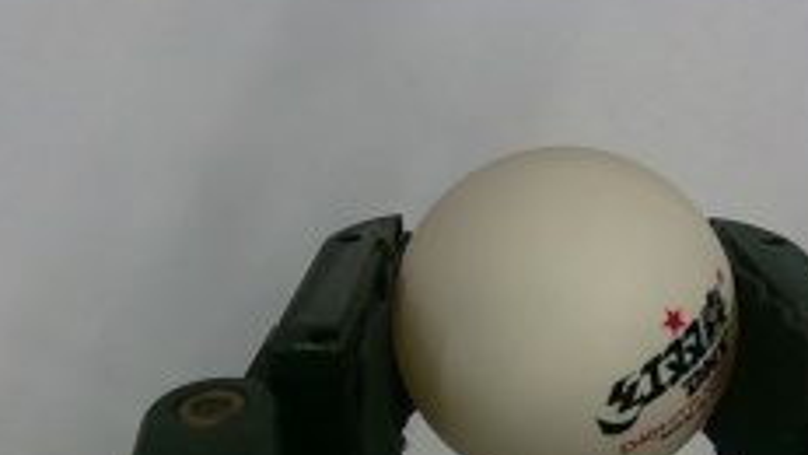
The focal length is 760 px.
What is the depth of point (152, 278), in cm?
24.3
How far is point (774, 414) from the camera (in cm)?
8.1
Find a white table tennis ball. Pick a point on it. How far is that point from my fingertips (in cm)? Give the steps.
Where the fingertips would meet: at (547, 306), depth ≈ 11.4 cm
White table tennis ball: at (561, 323), depth ≈ 7.9 cm
Ahead = object depth - fingertip depth = 7.9 - 11.4 = -3.5 cm
Right of the fingertips ≈ -0.1 cm
Down from the fingertips ≈ 0.0 cm
Straight-line distance = sqrt(ahead^2 + right^2 + down^2) = sqrt((-3.5)^2 + (-0.1)^2 + 0.0^2) = 3.5 cm
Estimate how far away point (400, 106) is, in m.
0.248
